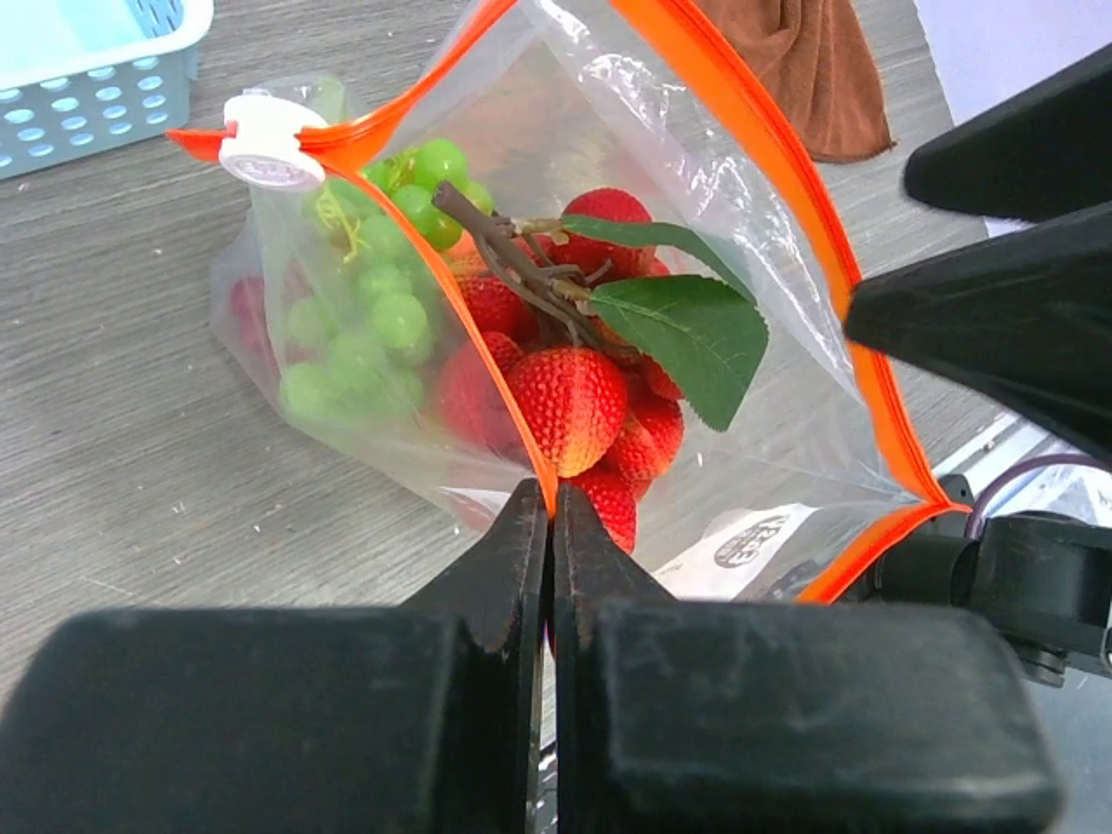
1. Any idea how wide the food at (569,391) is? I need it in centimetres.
3.1
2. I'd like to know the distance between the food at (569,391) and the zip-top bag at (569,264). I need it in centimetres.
3.6
